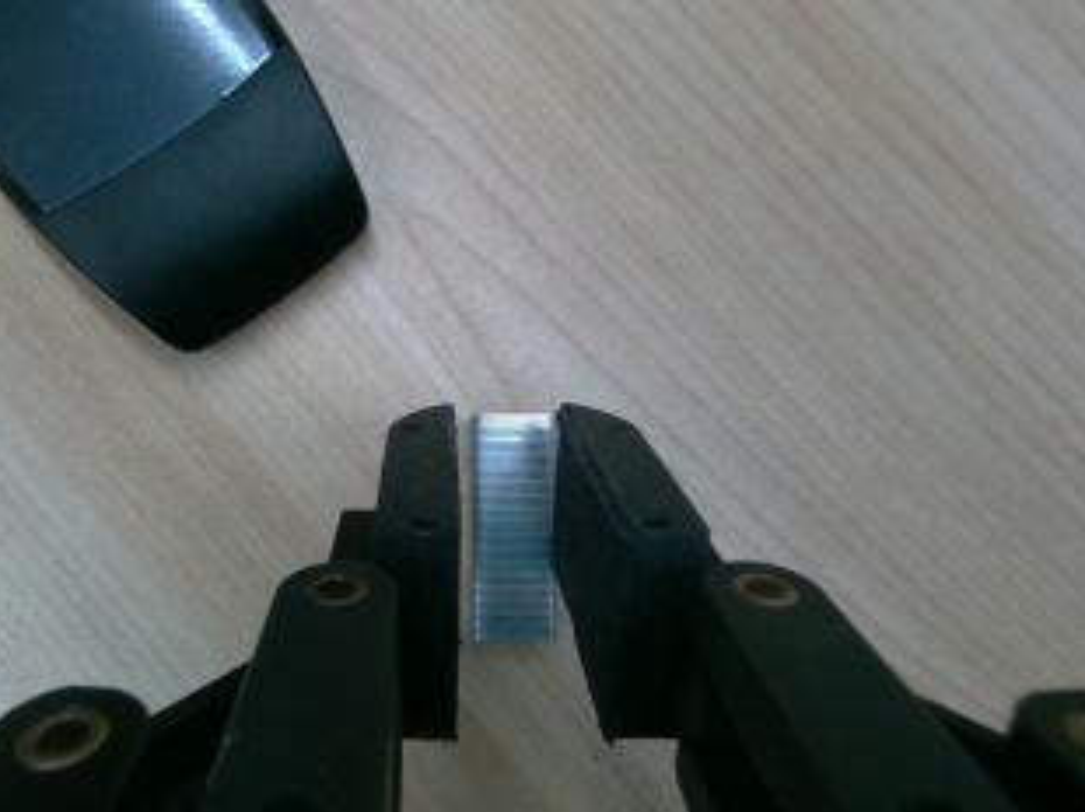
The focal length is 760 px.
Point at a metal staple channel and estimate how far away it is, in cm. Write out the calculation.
Pixel: (512, 439)
Edge pixels: (514, 414), (514, 638)
Size in pixels = 638 - 414 = 224 px
Physical size ≈ 3.2 cm
Distance = focal length × physical size / size in pixels = 760 × 3.2 / 224 = 10.9 cm
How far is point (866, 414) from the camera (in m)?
0.127
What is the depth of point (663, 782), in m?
0.121
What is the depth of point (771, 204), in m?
0.130
